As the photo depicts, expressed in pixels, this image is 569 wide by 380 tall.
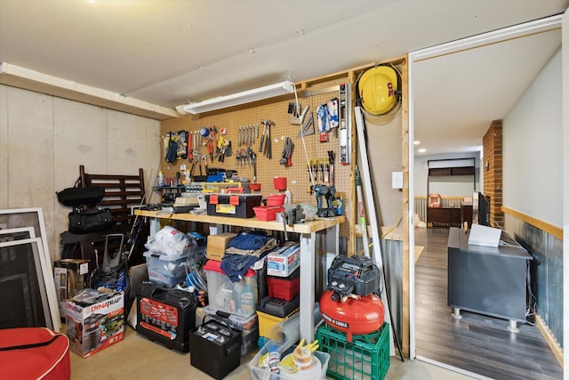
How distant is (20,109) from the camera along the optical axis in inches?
100

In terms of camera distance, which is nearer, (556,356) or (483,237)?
(556,356)

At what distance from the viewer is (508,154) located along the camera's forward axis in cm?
395

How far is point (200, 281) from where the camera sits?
249cm

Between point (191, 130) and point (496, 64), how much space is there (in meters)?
3.28

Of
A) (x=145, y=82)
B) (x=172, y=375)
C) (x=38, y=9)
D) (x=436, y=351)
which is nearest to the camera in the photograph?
(x=38, y=9)

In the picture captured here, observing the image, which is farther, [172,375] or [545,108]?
[545,108]

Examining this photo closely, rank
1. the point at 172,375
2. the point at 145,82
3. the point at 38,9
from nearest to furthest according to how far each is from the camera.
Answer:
1. the point at 38,9
2. the point at 172,375
3. the point at 145,82

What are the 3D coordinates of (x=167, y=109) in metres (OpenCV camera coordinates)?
(-1.51, -1.03, 3.43)

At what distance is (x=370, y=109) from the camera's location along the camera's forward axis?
7.16 feet

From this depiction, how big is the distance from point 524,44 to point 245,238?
267 cm

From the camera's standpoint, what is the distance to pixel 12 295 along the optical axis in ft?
7.00

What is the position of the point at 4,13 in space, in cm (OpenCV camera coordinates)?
(-164, -103, 155)

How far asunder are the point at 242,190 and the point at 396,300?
158 centimetres

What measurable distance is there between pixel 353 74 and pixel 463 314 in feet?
8.81

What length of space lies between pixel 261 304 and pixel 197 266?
33.4 inches

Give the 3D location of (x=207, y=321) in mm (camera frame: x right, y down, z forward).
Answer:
(-601, 1028, 2076)

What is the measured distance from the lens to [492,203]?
474 centimetres

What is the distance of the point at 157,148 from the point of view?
12.3ft

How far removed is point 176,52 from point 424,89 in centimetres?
259

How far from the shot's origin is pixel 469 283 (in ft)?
8.87

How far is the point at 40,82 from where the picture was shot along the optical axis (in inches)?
93.7

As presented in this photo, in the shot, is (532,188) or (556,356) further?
(532,188)
